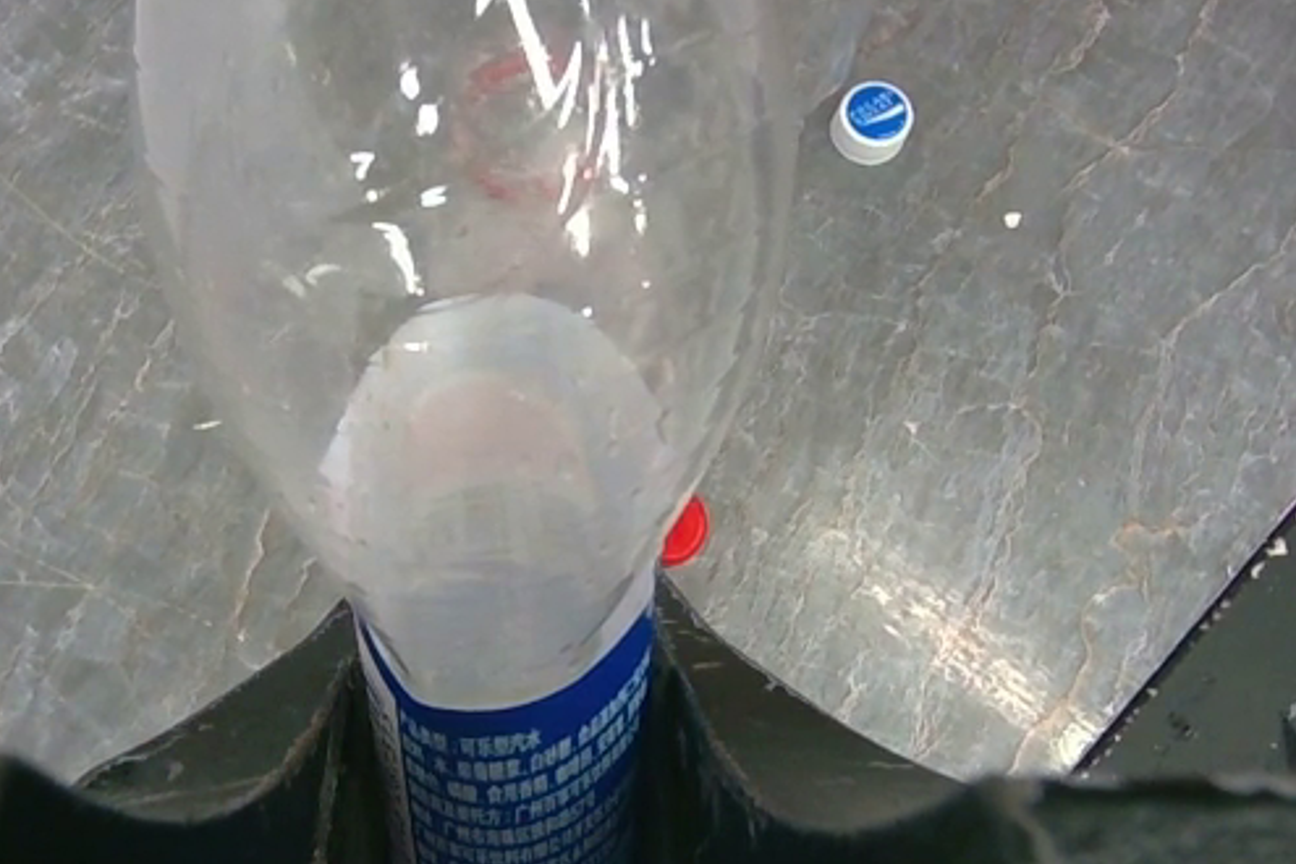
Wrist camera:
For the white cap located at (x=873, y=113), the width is 3.0 centimetres.
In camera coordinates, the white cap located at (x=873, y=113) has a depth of 41.3 centimetres.
